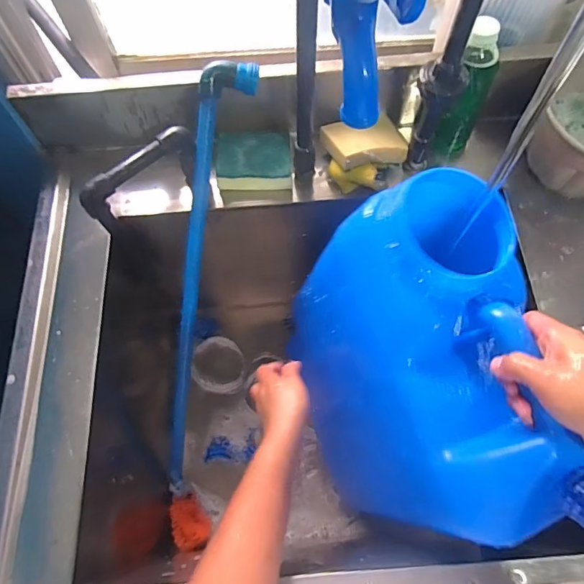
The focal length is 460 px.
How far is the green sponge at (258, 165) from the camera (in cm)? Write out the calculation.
Edge pixels: (213, 165), (293, 165)
Physical size ≈ 10.5 cm
Size in pixels = 293 - 213 = 80 px
Depth = focal length × physical size / size in pixels = 460 × 10.5 / 80 = 60.4 cm
